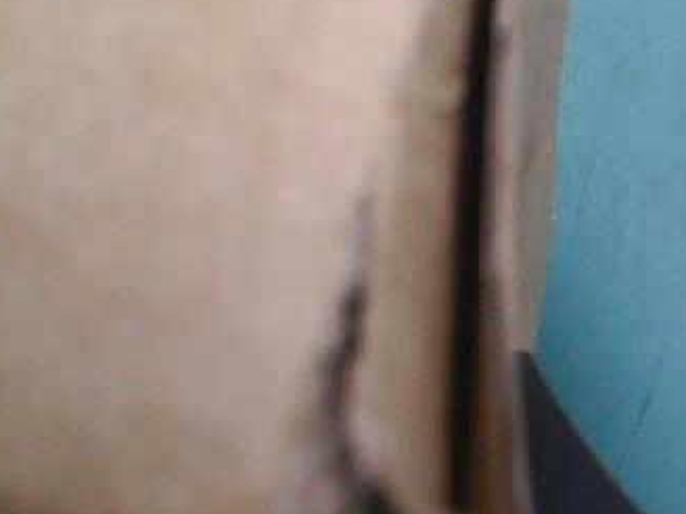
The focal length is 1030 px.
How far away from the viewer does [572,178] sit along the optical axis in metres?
0.35

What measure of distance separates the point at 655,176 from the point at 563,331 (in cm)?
6.1

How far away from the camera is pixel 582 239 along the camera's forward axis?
346 millimetres

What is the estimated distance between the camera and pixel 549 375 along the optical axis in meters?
0.34

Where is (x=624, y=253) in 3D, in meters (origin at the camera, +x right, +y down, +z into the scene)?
(0.094, -0.001, 0.342)

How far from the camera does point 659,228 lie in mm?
341

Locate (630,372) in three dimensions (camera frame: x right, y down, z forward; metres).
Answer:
(0.094, 0.038, 0.337)

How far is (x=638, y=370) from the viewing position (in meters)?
0.34

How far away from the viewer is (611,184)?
1.135ft

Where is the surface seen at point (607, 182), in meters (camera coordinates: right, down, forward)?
(0.090, -0.025, 0.347)

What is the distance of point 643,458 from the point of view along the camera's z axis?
1.094ft

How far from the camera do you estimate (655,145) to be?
0.34 meters

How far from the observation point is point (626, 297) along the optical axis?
1.117 feet
